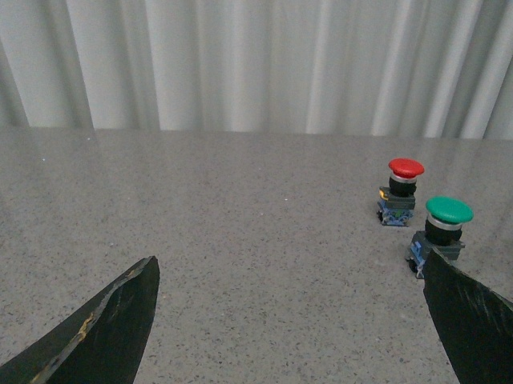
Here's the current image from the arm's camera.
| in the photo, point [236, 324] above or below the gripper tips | below |
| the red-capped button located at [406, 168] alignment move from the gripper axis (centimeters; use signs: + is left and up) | [-16, -8] |
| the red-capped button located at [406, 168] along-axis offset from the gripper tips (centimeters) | 24 |
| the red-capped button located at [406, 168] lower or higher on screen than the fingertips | higher |
